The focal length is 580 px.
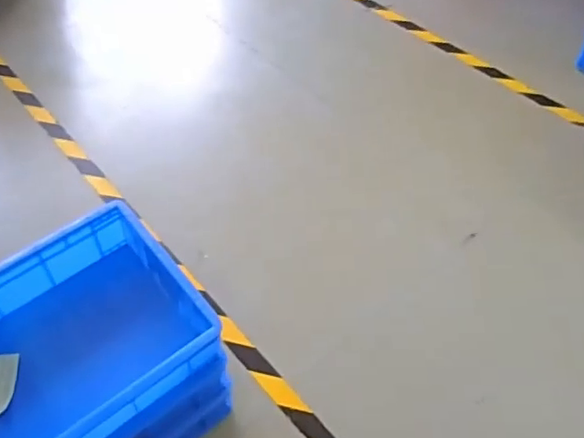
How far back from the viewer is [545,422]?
3.400 ft

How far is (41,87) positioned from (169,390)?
3.323ft

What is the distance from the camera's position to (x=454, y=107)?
149.7 centimetres

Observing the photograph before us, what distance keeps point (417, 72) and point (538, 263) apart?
60.9cm

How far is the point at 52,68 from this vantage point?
1.55 metres

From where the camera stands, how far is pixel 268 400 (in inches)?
41.87

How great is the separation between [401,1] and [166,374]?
147.2cm

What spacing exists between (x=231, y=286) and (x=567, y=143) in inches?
33.86

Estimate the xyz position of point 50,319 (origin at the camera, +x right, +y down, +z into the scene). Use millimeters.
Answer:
(-394, 163, 930)

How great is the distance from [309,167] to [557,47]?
101.8cm

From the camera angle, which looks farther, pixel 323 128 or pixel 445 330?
pixel 323 128

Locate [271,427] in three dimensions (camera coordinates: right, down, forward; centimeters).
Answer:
(-3.7, 36.3, 103.7)

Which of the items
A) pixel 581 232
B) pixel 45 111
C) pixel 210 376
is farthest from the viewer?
pixel 45 111

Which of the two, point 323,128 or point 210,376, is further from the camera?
point 323,128

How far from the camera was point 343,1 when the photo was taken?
165.7cm

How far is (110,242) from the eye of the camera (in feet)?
3.21

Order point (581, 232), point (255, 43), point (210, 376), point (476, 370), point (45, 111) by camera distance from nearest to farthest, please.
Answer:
point (210, 376) → point (476, 370) → point (581, 232) → point (45, 111) → point (255, 43)

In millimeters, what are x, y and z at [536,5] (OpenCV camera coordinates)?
(757, -666, 1849)

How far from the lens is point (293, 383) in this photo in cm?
109.9

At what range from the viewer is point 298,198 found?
53.70 inches

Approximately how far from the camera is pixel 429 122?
1482 mm

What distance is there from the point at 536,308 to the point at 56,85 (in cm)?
126.0

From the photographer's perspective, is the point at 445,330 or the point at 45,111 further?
the point at 45,111
